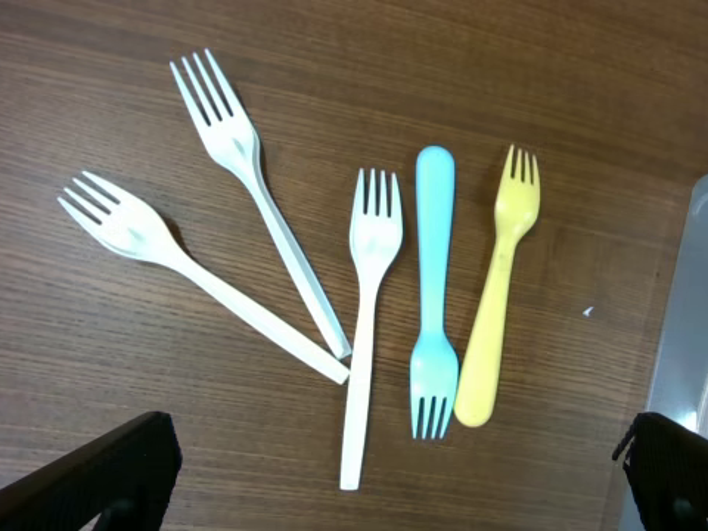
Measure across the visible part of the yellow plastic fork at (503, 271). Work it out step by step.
Actual span: about 15.8 cm
Opposite edges: (471, 427), (528, 154)
Span in the image = sqrt((528 - 471)^2 + (427 - 154)^2) = 279 px
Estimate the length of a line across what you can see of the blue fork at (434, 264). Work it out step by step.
Actual span: about 15.7 cm
Opposite edges: (434, 146), (434, 438)
Span in the image = 438 - 146 = 292 px
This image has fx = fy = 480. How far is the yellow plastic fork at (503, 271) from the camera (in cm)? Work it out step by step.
Distance from the camera = focal length * actual span / span in the image = 480 * 15.8 / 279 = 27.2 cm
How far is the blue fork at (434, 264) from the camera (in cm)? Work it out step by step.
Distance from the camera = focal length * actual span / span in the image = 480 * 15.7 / 292 = 25.8 cm
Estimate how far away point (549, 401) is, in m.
0.266
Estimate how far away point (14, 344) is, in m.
0.224
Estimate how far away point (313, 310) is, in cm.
24.8
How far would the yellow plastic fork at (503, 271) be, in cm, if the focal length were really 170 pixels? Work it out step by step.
Distance from the camera = focal length * actual span / span in the image = 170 * 15.8 / 279 = 9.6 cm
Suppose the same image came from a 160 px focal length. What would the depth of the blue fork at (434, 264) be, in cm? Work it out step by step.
Distance from the camera = focal length * actual span / span in the image = 160 * 15.7 / 292 = 8.6 cm
